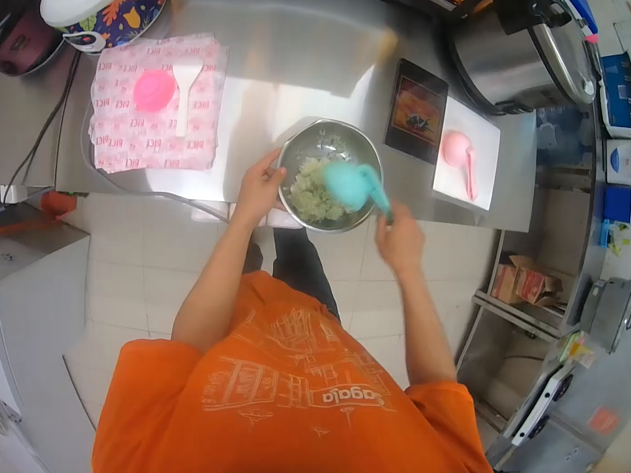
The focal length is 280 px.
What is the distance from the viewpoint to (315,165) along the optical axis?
532 millimetres

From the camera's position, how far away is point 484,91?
1.909ft

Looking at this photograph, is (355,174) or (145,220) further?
(145,220)

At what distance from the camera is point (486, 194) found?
2.322 ft

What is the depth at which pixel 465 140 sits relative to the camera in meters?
0.627

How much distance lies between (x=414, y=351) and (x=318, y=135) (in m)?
0.450

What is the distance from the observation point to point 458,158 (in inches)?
24.91

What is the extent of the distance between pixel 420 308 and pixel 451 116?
53.5cm

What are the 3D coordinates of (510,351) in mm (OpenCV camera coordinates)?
(1782, 1078, 1892)

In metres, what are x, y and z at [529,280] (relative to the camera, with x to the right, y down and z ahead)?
(1.396, 0.300, 1.381)

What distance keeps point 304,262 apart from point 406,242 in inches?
17.70

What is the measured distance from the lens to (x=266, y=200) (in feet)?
1.427

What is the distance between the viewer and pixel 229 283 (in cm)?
39.0

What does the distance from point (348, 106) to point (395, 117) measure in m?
0.677

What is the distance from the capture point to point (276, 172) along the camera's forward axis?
18.35 inches

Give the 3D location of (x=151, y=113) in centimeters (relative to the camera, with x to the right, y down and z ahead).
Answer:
(-33.2, -24.6, 44.2)

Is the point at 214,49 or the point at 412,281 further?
the point at 214,49

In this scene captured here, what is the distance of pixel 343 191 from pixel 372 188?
0.050 metres

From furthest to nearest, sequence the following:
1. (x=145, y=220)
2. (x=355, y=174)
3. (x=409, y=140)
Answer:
1. (x=145, y=220)
2. (x=409, y=140)
3. (x=355, y=174)

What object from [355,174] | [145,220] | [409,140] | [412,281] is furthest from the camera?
[145,220]

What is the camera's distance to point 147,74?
0.392 m

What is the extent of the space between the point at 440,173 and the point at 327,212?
336 millimetres

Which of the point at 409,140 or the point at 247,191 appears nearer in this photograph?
the point at 247,191
